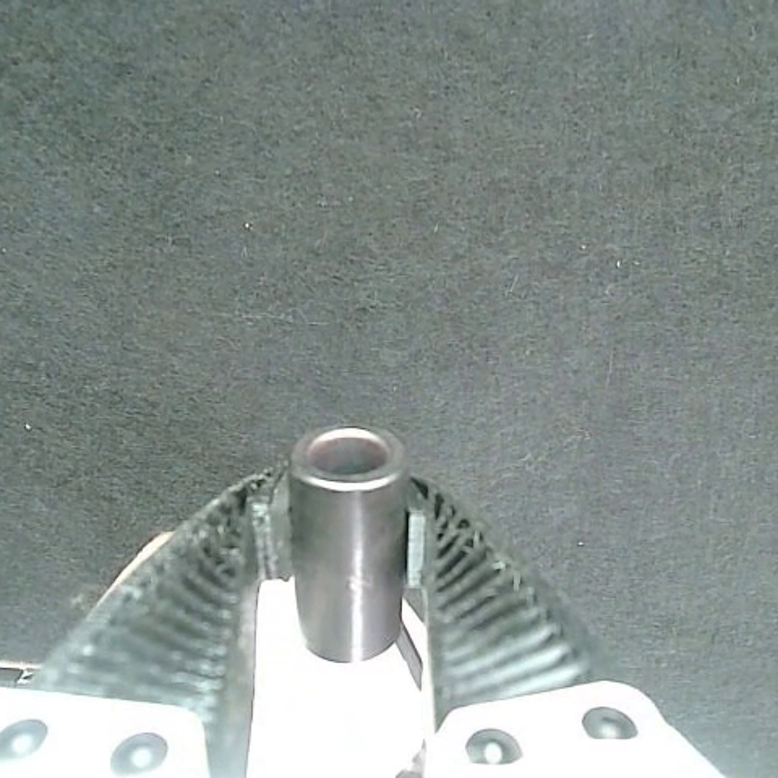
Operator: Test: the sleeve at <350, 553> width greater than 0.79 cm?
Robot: yes
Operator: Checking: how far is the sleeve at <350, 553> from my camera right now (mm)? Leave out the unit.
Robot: 119
